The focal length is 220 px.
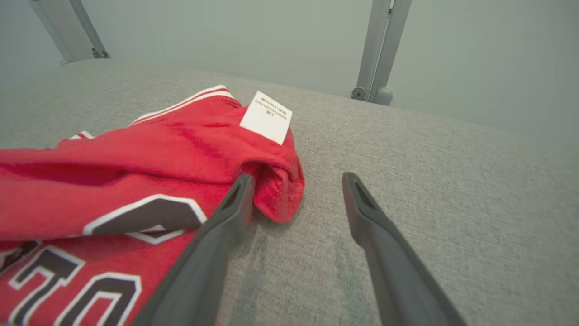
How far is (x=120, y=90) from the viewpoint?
29.2 centimetres

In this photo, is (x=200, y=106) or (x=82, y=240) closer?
(x=82, y=240)

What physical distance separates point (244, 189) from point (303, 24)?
21.72 inches

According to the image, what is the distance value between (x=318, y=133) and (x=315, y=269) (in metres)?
0.13

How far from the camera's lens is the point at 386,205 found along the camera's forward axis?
15.8 centimetres

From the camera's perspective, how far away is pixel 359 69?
550 mm

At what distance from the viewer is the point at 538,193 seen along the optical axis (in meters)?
0.17

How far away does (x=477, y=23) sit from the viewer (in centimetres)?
41.1

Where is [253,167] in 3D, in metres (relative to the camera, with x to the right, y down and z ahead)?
(-0.019, 0.003, 0.125)

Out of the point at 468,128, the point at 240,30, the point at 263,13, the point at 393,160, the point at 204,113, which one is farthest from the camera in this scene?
the point at 240,30

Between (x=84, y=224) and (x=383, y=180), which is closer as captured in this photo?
(x=84, y=224)

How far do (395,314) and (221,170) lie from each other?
9.7 cm

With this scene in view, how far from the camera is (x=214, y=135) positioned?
0.13m

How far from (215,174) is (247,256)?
54 mm

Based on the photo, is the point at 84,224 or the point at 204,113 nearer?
the point at 84,224

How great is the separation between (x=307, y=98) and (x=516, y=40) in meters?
0.46

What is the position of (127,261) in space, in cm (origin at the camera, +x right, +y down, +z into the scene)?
(-7.4, 4.6, 10.0)

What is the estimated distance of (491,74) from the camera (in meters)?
0.46

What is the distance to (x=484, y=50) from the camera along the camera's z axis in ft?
1.42

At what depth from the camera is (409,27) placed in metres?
0.46

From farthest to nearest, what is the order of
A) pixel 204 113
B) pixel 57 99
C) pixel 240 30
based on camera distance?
pixel 240 30, pixel 57 99, pixel 204 113

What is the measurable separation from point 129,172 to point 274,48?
0.57m

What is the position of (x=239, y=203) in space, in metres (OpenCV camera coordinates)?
(-0.019, 0.017, 0.088)
